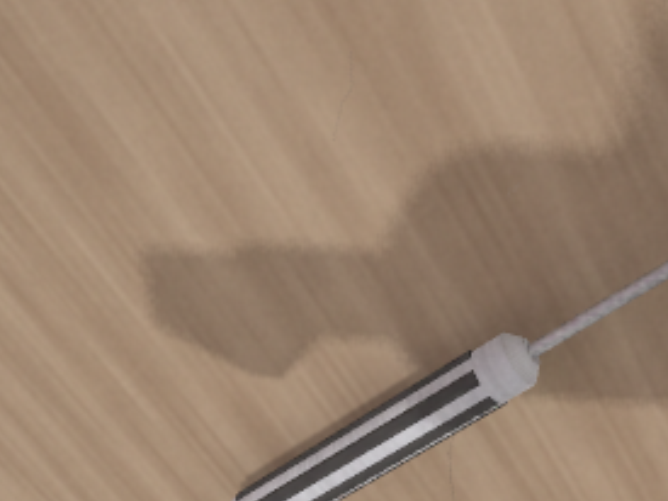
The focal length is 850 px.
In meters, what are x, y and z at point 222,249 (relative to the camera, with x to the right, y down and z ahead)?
(-0.021, 0.000, 0.168)

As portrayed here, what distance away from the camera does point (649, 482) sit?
0.171 metres

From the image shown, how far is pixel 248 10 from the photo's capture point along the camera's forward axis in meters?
0.148

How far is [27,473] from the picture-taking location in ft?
0.661

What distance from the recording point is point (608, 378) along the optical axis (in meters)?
0.162

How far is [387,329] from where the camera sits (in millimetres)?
168

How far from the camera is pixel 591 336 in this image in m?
0.159

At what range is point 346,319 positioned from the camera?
16.9 centimetres

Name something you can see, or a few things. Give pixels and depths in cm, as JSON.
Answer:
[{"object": "screwdriver", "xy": [474, 385], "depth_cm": 15.5}]

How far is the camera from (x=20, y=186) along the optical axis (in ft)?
0.560
